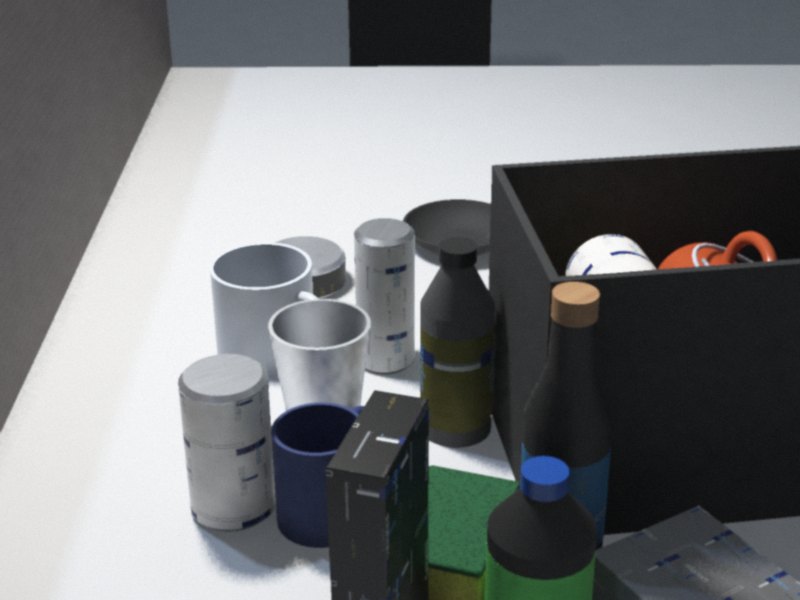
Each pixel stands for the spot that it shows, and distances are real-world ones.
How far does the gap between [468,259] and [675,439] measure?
0.210 metres

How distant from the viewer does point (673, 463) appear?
0.997 meters

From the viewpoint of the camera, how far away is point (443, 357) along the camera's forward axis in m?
1.082

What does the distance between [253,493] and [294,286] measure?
0.237 m

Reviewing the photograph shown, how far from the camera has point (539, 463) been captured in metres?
0.856

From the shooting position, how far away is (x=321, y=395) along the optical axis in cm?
109.1

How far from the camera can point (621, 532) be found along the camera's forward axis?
102.2cm

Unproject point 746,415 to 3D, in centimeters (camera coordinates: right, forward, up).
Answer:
(25.1, 98.6, -8.4)

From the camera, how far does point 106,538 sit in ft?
3.354

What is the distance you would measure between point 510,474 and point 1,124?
51.8 cm

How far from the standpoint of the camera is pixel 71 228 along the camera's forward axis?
4.541 ft

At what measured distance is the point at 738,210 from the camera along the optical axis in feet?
3.694

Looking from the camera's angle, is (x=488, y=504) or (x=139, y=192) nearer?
(x=488, y=504)

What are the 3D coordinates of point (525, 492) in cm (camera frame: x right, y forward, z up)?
(7.8, 84.8, -12.0)

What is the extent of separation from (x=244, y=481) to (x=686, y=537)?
12.65 inches

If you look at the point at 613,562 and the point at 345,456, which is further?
the point at 613,562

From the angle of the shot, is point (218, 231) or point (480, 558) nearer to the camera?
point (480, 558)
